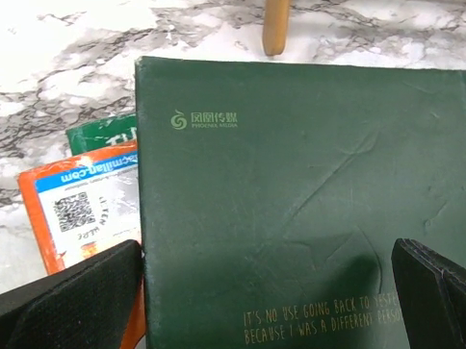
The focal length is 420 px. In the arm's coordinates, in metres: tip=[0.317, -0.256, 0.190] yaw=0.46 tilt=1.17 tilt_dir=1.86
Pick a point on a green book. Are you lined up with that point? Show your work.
Green book: pixel (312, 162)
Where the gripper would land if it went straight down: (266, 248)
Error right in the picture ≈ 0.016 m
Error up in the picture ≈ 0.032 m
Picture right, in the arm's axes = (cos(yaw), sin(yaw)) = (cos(0.46), sin(0.46)) = (0.896, 0.444)
Picture up, in the arm's axes = (-sin(yaw), cos(yaw)) = (-0.444, 0.896)
Move = error right * picture right + error up * picture up = 0.016 * (0.896, 0.444) + 0.032 * (-0.444, 0.896) = (0.000, 0.036) m
Target = tip + move = (0.317, -0.256) + (0.000, 0.036) = (0.317, -0.220) m
Length of the move = sqrt(0.000^2 + 0.036^2) = 0.036 m
Lined up (within 0.02 m)? 0.036 >= 0.02, so no
